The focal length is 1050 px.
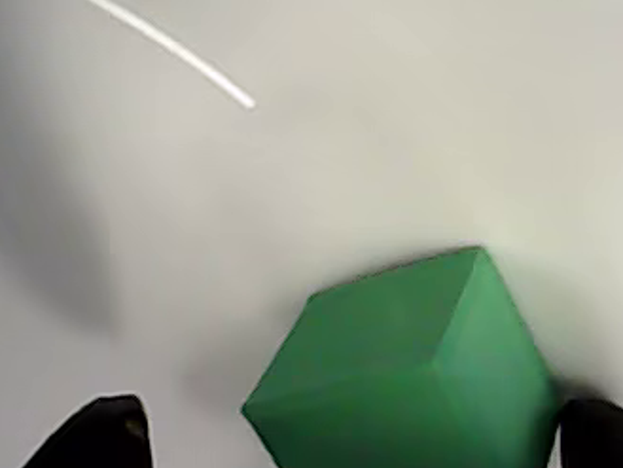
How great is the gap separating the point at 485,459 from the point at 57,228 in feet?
0.162

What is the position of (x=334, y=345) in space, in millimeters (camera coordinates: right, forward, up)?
(2, 94, -10)

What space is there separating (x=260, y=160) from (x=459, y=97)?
0.020 m

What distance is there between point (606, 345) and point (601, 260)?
10 mm

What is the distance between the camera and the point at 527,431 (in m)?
0.096

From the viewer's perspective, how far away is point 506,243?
3.93 inches

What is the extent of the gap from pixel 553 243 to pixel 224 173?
3.2 cm

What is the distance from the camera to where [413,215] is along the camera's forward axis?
0.330ft

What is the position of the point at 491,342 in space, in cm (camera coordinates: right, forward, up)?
(1.6, 9.5, -1.0)

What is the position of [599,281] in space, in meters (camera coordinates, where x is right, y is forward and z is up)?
(0.027, 0.097, -0.005)

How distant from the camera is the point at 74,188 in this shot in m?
0.104

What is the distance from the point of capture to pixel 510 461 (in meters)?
0.091

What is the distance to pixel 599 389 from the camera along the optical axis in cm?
10.3

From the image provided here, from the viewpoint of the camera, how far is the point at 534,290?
101 millimetres

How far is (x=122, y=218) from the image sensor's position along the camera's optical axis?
4.11 inches

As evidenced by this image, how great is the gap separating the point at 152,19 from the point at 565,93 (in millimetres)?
39

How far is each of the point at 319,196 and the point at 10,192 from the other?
0.033m

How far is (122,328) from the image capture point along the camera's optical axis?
108 mm
